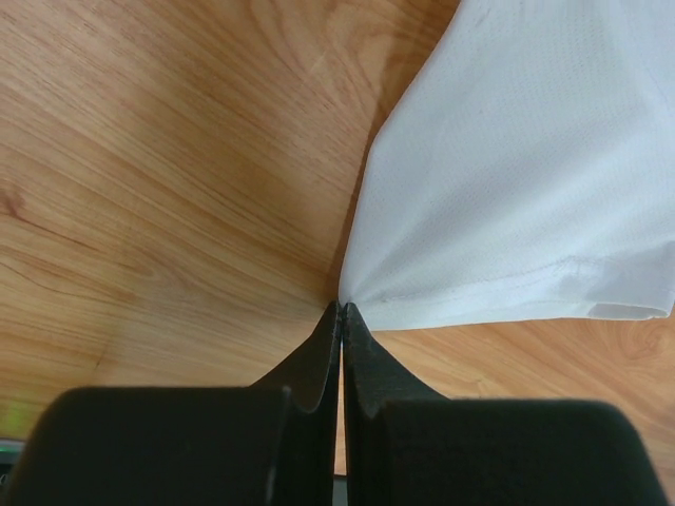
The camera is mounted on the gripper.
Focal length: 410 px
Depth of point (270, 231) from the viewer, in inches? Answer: 4.9
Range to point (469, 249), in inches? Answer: 6.0
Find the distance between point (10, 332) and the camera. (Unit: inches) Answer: 4.5
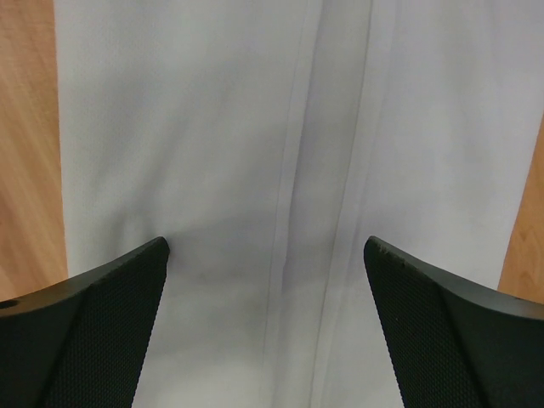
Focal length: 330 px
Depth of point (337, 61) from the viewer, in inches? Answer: 5.8
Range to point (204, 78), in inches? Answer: 5.3
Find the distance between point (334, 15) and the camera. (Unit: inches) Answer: 5.5
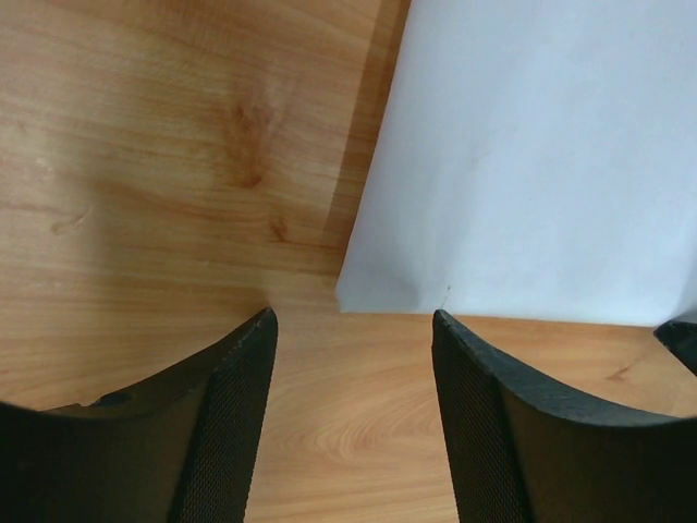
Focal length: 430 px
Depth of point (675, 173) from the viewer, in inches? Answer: 7.7
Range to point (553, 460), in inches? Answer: 2.3
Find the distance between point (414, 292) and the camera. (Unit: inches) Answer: 6.6
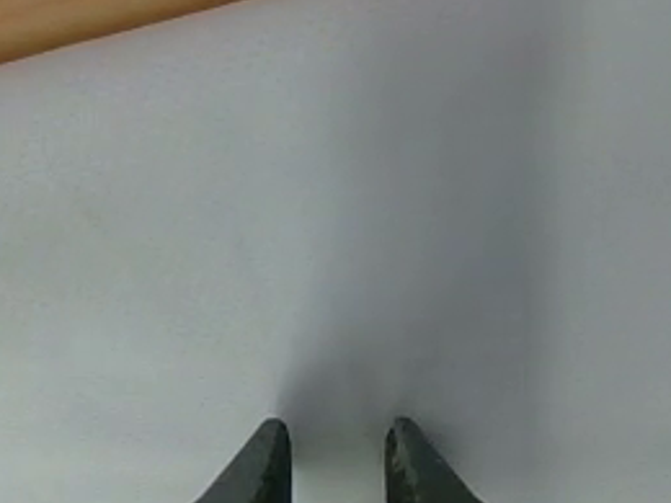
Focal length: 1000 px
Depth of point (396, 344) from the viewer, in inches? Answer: 5.7
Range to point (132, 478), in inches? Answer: 6.2
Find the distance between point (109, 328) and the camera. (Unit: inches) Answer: 5.9
